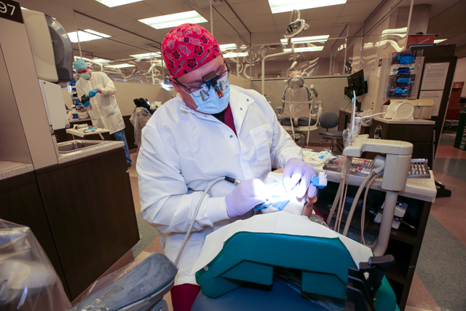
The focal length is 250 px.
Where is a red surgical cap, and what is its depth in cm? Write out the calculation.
Location: (188, 49)
Edges: (164, 60), (214, 38)
Apparent size = sqrt((214 - 164)**2 + (60 - 38)**2) = 55 px
Actual size ~ 17.8 cm
Depth = focal length * actual size / apparent size = 250 * 17.8 / 55 = 80.9 cm
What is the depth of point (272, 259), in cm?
50.4
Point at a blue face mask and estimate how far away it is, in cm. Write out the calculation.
Location: (212, 97)
Edges: (196, 109), (229, 88)
Apparent size = sqrt((229 - 196)**2 + (109 - 88)**2) = 39 px
Actual size ~ 14.3 cm
Depth = focal length * actual size / apparent size = 250 * 14.3 / 39 = 91.7 cm
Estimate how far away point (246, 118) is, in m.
0.954
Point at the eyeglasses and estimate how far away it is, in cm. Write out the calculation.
Location: (207, 82)
Edges: (188, 91), (229, 71)
Apparent size = sqrt((229 - 188)**2 + (91 - 71)**2) = 46 px
Actual size ~ 15.9 cm
Depth = focal length * actual size / apparent size = 250 * 15.9 / 46 = 86.4 cm
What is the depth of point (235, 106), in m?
0.950
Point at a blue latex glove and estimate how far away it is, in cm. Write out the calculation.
Location: (245, 197)
Edges: (226, 211), (263, 183)
Apparent size = sqrt((263 - 226)**2 + (211 - 183)**2) = 46 px
Actual size ~ 14.3 cm
Depth = focal length * actual size / apparent size = 250 * 14.3 / 46 = 77.7 cm
